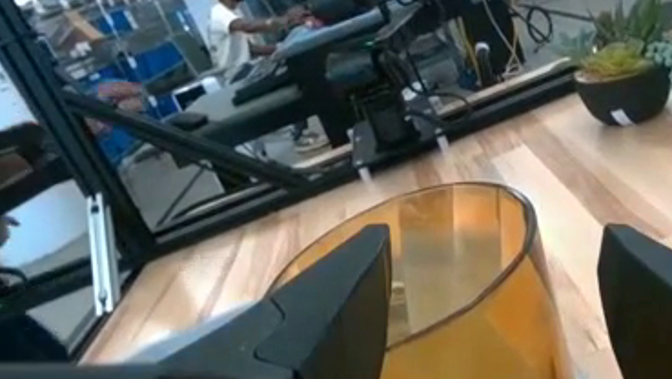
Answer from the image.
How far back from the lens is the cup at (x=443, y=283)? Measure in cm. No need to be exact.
The camera is 19 centimeters from the cup at (x=443, y=283).

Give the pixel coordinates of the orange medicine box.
I don't see the orange medicine box anywhere in the frame.

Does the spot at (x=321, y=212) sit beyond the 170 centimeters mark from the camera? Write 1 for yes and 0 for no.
0

